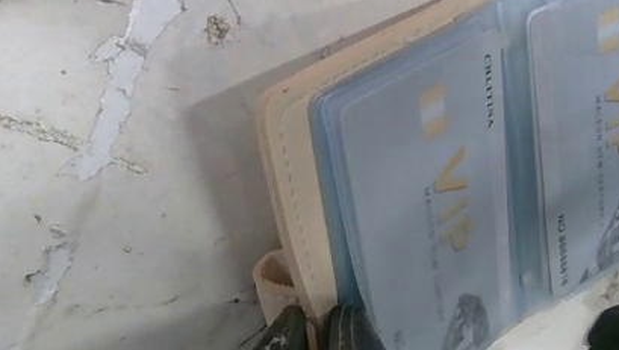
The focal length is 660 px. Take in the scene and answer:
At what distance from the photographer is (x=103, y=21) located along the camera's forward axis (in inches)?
4.92

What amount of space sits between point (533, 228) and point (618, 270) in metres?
0.062

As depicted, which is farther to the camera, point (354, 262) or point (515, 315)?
point (515, 315)

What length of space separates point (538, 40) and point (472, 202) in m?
0.044

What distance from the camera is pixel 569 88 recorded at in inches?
6.86

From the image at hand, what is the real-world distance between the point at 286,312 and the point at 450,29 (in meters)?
0.076

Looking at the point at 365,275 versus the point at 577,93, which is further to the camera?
the point at 577,93

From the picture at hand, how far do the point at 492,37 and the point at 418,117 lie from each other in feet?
0.096

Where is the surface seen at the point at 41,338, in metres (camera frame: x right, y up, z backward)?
(-0.054, -0.033, -0.134)

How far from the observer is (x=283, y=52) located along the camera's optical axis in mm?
143

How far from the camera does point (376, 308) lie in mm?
154

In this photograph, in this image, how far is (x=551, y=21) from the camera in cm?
16.6

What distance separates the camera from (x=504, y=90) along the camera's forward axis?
0.164 m

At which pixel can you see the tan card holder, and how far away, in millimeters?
[292, 156], 137 millimeters

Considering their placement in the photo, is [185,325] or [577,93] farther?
[577,93]

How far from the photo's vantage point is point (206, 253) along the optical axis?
0.146m

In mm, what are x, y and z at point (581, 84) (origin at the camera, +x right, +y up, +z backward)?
(74, 25, -176)

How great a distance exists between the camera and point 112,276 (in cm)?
13.7
